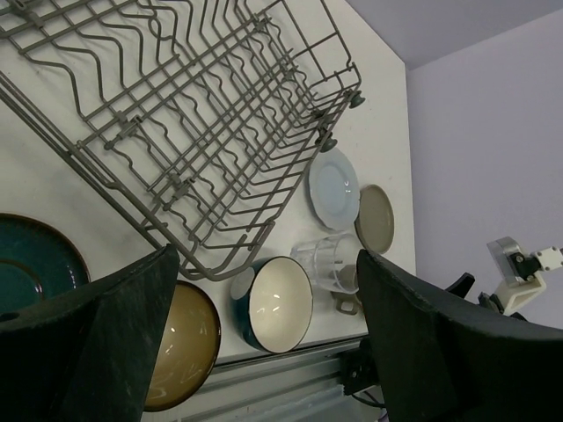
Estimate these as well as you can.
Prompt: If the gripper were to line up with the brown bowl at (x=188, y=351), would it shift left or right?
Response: Left.

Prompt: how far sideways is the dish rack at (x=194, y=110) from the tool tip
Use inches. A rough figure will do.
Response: Left: 4 inches.

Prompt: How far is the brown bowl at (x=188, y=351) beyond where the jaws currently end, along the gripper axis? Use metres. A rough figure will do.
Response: About 0.03 metres.

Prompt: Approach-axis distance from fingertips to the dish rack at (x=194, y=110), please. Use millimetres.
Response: About 282 millimetres.

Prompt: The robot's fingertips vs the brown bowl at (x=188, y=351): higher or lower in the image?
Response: Higher.

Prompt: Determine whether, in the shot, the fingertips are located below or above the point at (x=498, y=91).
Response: Below.

